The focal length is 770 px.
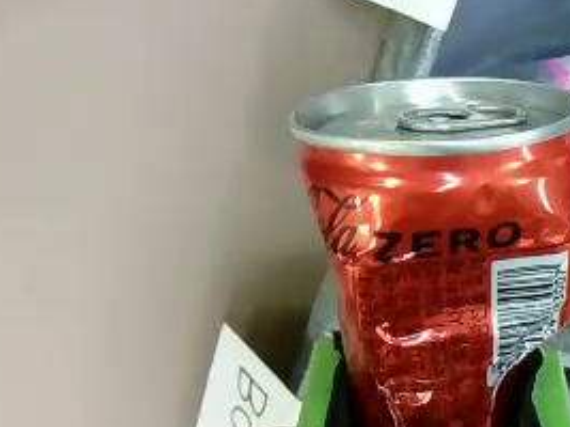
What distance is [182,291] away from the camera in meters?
0.48

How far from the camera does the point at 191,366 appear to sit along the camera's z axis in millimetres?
498

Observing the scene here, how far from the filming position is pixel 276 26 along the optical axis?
451 millimetres

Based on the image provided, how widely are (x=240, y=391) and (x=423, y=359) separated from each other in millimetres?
335

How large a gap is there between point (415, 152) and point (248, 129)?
13.82 inches

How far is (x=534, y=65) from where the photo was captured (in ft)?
1.39

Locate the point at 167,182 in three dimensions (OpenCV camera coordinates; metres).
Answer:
(-0.072, -0.019, 0.468)

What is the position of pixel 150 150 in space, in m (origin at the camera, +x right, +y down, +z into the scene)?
(-0.081, -0.038, 0.462)

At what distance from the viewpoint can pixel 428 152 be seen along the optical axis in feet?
0.38

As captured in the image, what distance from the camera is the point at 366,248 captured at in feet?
0.40

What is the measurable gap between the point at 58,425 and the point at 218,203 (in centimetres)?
18.5

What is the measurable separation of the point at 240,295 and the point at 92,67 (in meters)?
0.17

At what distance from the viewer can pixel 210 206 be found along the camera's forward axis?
18.59 inches

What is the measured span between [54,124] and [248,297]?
0.16 metres

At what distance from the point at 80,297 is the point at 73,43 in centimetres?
15.6

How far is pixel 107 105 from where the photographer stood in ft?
1.48

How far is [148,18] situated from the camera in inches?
17.46

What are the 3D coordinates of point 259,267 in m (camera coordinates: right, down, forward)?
(-0.016, 0.034, 0.486)
